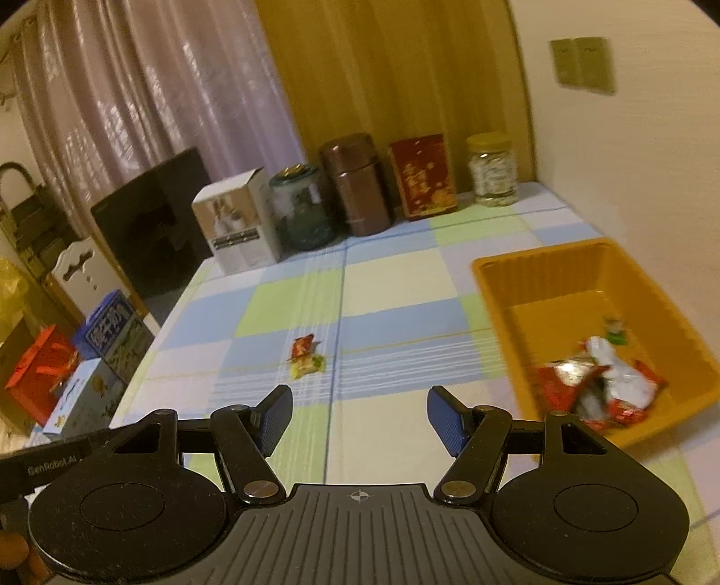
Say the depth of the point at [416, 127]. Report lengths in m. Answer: Approx. 0.617 m.
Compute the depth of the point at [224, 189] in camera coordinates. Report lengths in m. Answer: Approx. 0.582 m.
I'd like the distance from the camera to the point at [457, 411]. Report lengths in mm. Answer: Approx. 101 mm.
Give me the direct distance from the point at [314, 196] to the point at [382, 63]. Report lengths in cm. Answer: Approx. 31.2 cm.
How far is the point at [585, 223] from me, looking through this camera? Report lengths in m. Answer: Approx. 0.497 m.
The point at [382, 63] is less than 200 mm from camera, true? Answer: Nope.
